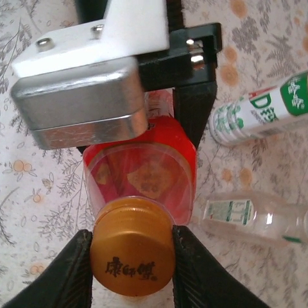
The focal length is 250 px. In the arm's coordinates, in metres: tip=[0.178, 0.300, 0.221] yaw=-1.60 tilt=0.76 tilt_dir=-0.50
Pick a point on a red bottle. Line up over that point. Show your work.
Red bottle: pixel (141, 169)
Where the gripper would land: (130, 239)
Offset right in the image ≈ 0.008 m
Offset up in the image ≈ 0.028 m
Image right, in the arm's axes = (cos(yaw), sin(yaw)) = (cos(-1.60), sin(-1.60)) = (-0.029, -1.000)
Image up, in the arm's axes = (-sin(yaw), cos(yaw)) = (1.000, -0.029)
Move = offset right · image right + offset up · image up = 0.008 · (-0.029, -1.000) + 0.028 · (1.000, -0.029) = (0.028, -0.009) m
New position = tip + move = (0.178, 0.300) + (0.028, -0.009) = (0.206, 0.291) m
Length of the move = √(0.028² + (-0.009)²) = 0.029 m
Lined up to begin with (within 0.02 m)? 0.029 ≥ 0.02, so no
